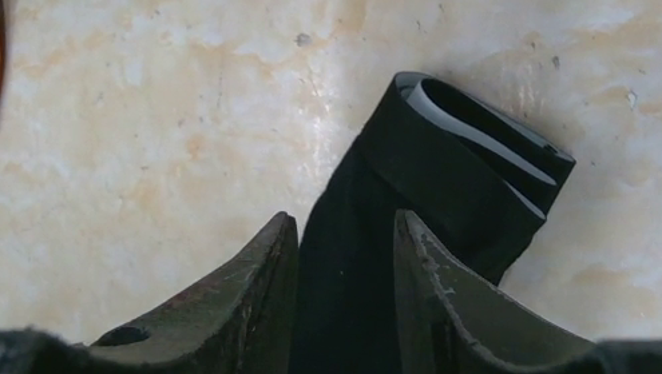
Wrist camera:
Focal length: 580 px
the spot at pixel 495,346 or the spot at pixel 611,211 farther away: spot at pixel 611,211
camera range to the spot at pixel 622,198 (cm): 21.1
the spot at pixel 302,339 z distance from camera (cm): 25.1
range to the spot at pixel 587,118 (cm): 21.0
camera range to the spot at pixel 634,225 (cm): 21.1
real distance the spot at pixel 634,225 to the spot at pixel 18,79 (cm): 35.2
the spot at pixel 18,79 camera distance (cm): 36.2
